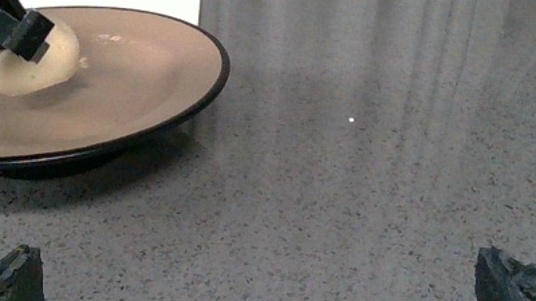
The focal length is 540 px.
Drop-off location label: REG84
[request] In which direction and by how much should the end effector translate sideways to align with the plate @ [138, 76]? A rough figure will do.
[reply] 5 centimeters left
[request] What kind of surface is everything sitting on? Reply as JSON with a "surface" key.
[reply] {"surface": "smooth grey speckled countertop or tabletop"}
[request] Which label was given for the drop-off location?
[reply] The drop-off location label is REG84.
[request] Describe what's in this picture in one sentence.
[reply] A shallow pinkish-tan dish with a black rim sits at the left of a speckled grey surface, with a pale rounded object in it and a dark object at the top left corner.
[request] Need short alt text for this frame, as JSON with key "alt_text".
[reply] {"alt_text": "A dark-rimmed, pinkish-tan round dish holding a pale rounded item, on a speckled grey surface"}
